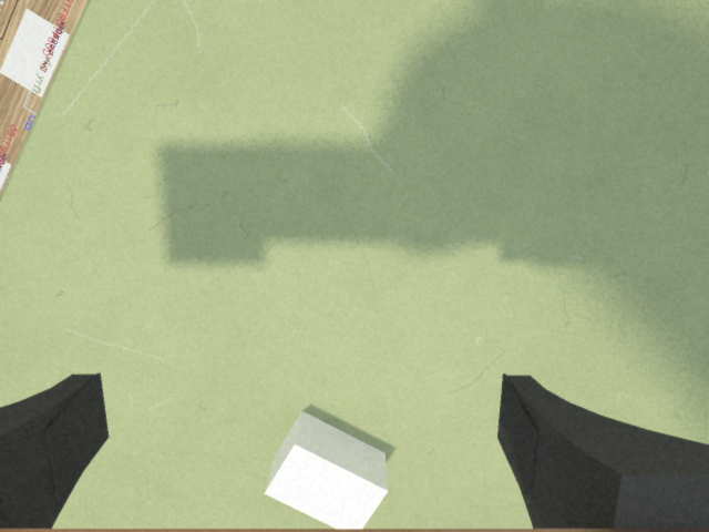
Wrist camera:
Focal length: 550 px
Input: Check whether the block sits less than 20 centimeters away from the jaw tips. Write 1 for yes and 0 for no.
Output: 1
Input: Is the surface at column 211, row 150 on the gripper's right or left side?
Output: left
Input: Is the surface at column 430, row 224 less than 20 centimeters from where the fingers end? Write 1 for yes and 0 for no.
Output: 1
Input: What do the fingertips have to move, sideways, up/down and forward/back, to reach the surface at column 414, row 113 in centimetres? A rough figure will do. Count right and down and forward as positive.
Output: 3, -6, 9
